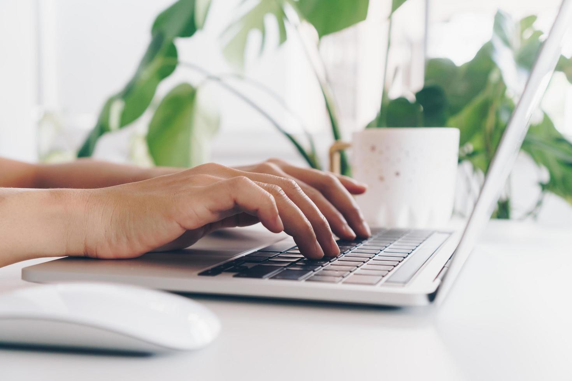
**Question:** Relative to the camera, is the point at (137,277) nearer than the white ceramic mug @ (404,174)? Answer yes or no.
**Answer:** yes

**Question:** I'd like the distance from the camera to the laptop key @ (260,272). Reply in plain English.
**Answer:** Looking through the camera, the laptop key @ (260,272) is about 408 mm away.

**Question:** please estimate depth for the laptop keyboard
Reply in plain English.
**Answer:** From the lens, the laptop keyboard is about 422 mm away.

**Question:** Is the point at (8,239) or is the point at (376,200) the farther one from the camera? Reply in plain English.
**Answer:** For the point at (8,239) versus the point at (376,200), the deeper object is the point at (376,200).

**Question:** The point at (559,186) closer than 470 mm to the lens? Answer yes or no.
**Answer:** no

